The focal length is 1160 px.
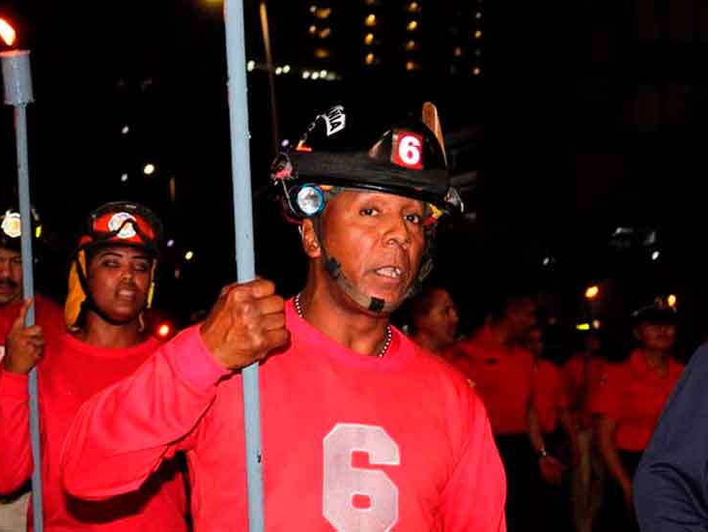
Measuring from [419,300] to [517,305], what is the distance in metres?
1.26

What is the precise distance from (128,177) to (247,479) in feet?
113

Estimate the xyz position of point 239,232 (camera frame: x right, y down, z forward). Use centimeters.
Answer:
(-28, -8, 277)

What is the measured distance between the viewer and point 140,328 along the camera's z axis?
600 cm

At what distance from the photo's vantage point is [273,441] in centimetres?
342

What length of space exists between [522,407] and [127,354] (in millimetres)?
5563

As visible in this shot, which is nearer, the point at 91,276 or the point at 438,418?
the point at 438,418

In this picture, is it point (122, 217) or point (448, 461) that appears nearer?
point (448, 461)

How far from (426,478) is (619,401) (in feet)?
22.7

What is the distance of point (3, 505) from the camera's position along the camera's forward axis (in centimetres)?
637

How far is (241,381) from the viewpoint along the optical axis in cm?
335

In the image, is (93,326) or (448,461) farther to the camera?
(93,326)

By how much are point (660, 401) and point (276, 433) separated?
7.27m

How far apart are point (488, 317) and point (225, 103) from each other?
23506 millimetres

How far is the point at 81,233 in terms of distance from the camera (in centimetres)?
617

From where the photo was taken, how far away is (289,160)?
3771 millimetres

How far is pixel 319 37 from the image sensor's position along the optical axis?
44.1m

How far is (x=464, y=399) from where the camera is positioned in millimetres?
3837

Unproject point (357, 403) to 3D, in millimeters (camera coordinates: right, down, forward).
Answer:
(12, 422, 3560)

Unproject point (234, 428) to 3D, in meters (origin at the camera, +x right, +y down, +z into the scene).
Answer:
(-0.35, 0.48, 3.39)

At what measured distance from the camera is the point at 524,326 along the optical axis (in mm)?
10568
